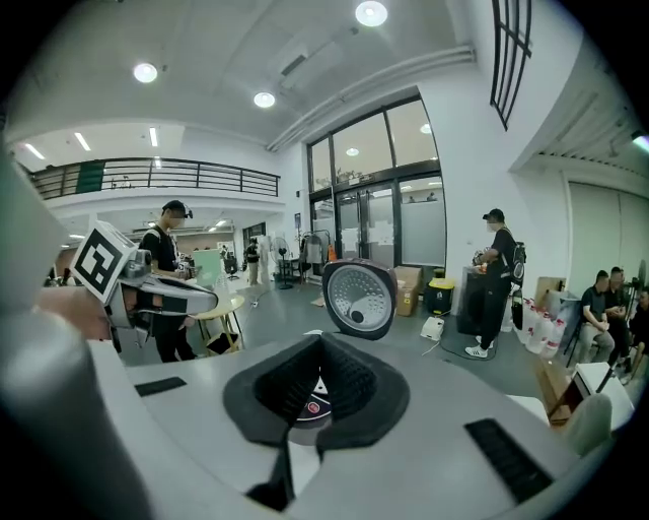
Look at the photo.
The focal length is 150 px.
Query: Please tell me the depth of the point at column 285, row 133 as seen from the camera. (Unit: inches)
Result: 148.0 inches
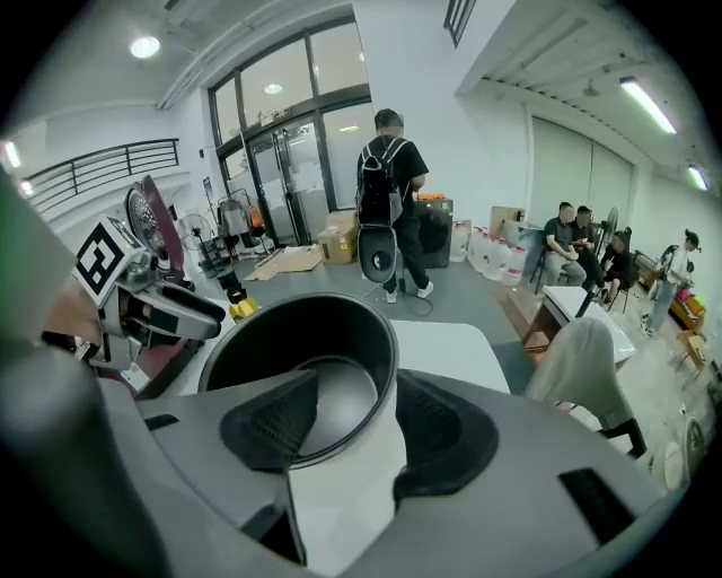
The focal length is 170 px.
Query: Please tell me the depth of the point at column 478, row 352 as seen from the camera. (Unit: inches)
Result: 11.1 inches
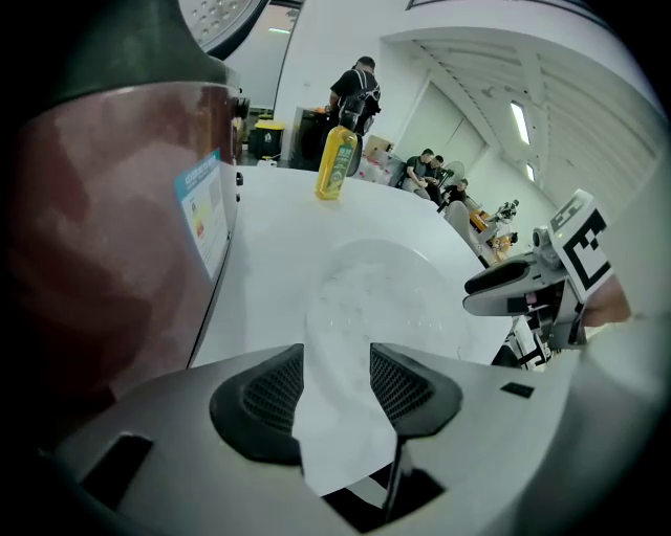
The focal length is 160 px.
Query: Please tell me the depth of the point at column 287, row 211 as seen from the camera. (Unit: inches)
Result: 10.6 inches
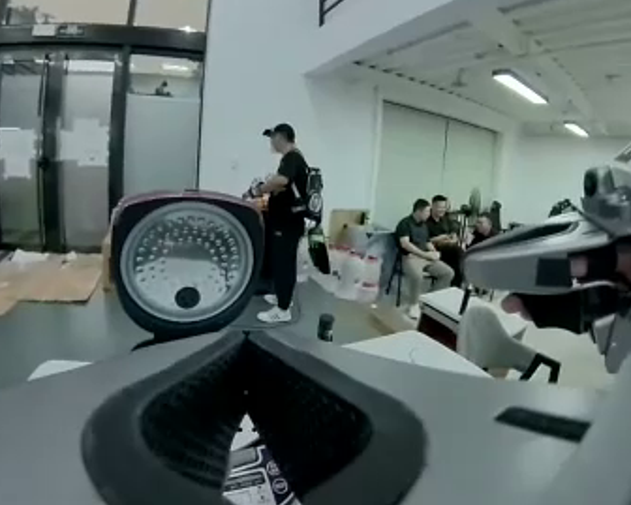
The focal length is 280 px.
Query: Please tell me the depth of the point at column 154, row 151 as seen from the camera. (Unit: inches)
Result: 104.5 inches
